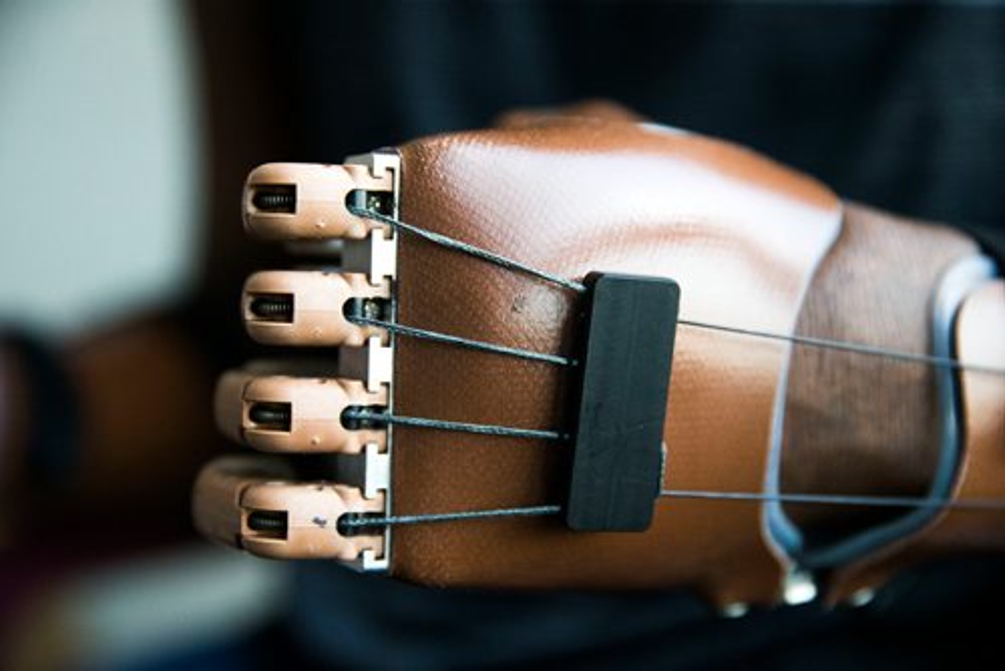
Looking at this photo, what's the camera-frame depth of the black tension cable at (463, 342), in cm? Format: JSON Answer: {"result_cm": 33.4}
